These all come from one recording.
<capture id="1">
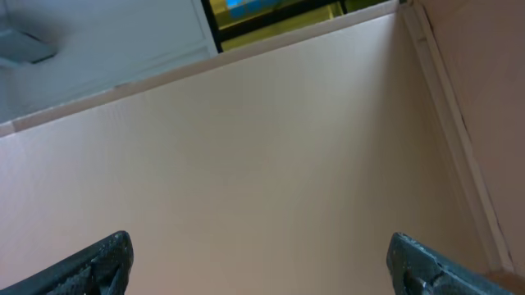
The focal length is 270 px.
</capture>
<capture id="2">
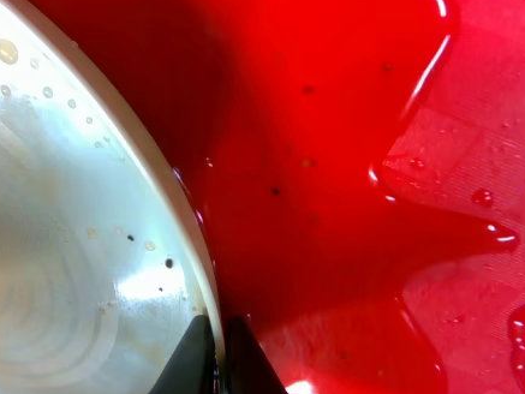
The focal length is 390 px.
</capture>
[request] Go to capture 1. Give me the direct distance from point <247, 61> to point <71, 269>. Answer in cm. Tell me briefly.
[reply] I get 69.6 cm.
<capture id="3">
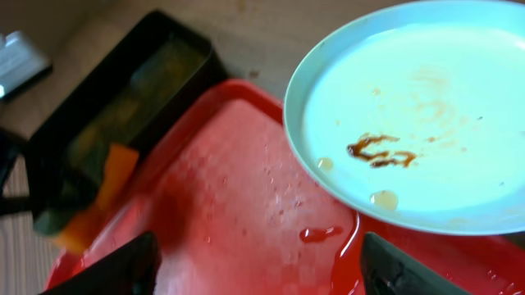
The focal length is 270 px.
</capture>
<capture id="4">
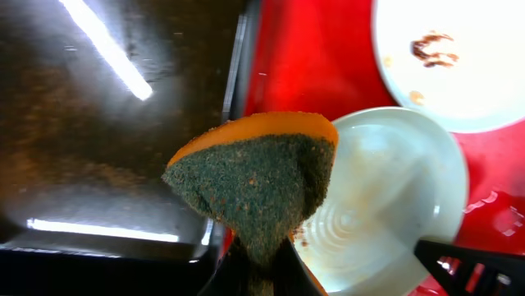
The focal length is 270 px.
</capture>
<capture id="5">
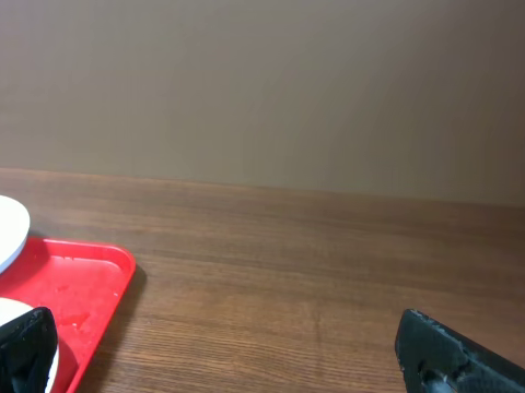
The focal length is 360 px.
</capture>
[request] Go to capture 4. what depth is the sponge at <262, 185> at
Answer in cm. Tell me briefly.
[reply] Depth: 7.9 cm.
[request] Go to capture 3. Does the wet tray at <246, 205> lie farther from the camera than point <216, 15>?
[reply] No
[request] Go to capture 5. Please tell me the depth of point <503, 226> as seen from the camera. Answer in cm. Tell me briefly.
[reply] Point <503, 226> sits about 57.8 cm away.
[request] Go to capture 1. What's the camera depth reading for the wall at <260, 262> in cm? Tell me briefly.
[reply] It's about 68.9 cm away.
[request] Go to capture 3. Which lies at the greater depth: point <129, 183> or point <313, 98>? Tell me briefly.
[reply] Probably point <129, 183>.
